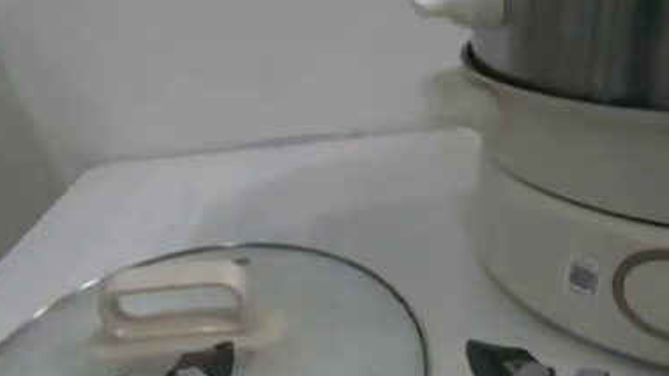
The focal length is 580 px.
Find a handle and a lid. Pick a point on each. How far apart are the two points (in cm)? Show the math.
Handle: at (168, 281), depth ≈ 33.1 cm
Lid: at (322, 329), depth ≈ 37.5 cm
Gap in the image plane ≈ 9.4 cm
Depth gap = 37.5 − 33.1 = 4.4 cm
Distance = √(gap in the image plane² + depth gap²) = √(9.4² + 4.4²) = 10.4 cm
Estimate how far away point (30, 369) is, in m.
0.372
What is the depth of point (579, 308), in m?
0.320
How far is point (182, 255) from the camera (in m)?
0.487
